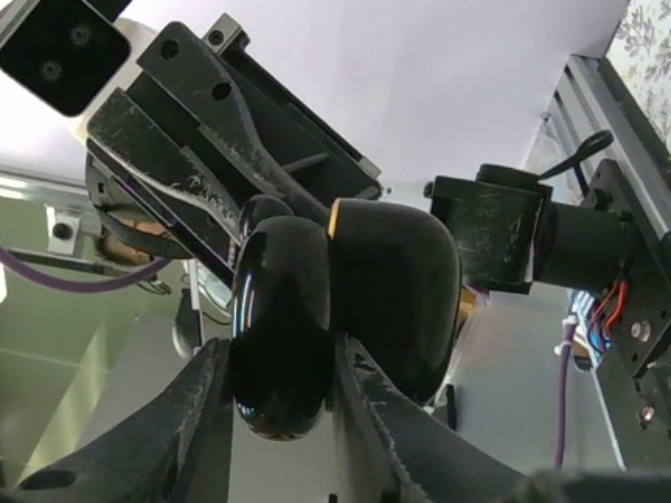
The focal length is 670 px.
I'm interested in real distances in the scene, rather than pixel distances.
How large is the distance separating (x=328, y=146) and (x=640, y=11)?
18.45 inches

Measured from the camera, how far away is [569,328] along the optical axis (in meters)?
0.59

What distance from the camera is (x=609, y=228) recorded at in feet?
1.65

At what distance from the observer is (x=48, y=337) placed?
335.7 cm

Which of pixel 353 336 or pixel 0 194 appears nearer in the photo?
pixel 353 336

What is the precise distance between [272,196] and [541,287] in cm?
56.3

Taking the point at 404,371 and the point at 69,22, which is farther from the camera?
the point at 69,22

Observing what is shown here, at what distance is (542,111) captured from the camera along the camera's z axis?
2.613 feet

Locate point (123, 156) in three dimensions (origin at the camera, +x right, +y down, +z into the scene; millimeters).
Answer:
(-77, -34, 238)

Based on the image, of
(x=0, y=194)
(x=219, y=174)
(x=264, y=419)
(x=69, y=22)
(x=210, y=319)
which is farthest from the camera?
(x=0, y=194)

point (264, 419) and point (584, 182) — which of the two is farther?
point (584, 182)

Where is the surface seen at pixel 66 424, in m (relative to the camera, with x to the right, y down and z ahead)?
(-1.551, 0.996, 3.729)

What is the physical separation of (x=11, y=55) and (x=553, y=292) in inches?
21.36

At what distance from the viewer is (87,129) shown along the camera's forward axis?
0.810ft

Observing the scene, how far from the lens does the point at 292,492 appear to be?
2274 mm

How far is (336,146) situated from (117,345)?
3.33 m

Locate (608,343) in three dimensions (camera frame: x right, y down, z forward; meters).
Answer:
(0.204, 0.070, 0.518)

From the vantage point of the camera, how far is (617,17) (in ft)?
2.38

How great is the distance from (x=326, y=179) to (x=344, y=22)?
56.0cm

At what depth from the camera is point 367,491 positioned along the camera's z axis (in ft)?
0.27

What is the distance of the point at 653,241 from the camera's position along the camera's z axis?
48.4cm

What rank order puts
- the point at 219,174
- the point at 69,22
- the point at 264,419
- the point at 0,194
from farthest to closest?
the point at 0,194 > the point at 69,22 > the point at 219,174 > the point at 264,419

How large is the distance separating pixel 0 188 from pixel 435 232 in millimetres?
874
